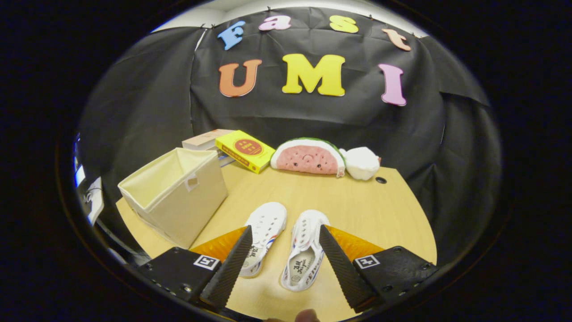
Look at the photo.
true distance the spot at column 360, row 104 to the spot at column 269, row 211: 74.2 cm
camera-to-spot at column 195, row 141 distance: 56.1 cm
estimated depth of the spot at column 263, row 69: 69.2 cm
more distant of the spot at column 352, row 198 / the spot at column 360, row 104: the spot at column 360, row 104
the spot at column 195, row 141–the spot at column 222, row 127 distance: 38.3 cm
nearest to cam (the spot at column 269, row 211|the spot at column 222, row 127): the spot at column 269, row 211
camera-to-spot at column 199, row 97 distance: 80.9 cm
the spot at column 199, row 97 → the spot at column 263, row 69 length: 53.5 cm
